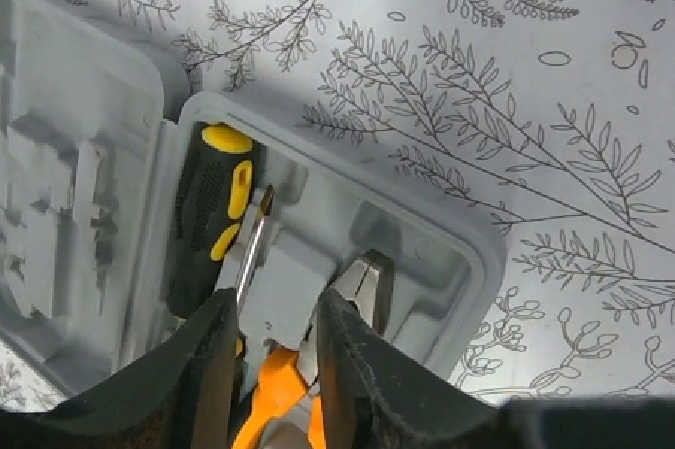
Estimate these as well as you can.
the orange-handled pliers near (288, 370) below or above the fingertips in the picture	Below.
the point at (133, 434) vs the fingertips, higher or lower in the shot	Lower.
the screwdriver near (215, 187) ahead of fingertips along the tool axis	2.3 inches.
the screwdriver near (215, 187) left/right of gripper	Left.
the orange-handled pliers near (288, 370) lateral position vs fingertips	Right by 0.2 inches.
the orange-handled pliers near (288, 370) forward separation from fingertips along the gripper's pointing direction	0.6 inches.
